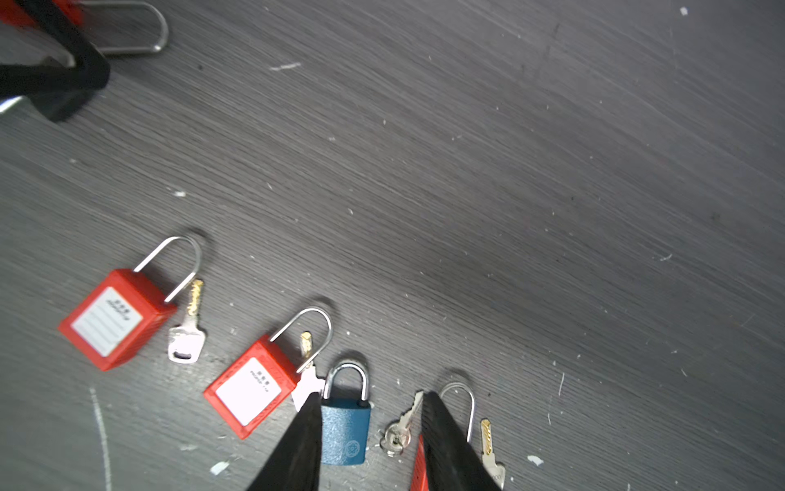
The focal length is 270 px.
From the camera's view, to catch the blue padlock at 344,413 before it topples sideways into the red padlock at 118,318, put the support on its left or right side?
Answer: left
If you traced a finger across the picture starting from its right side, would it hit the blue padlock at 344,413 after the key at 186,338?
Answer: no
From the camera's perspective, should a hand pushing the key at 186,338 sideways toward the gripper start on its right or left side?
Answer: left
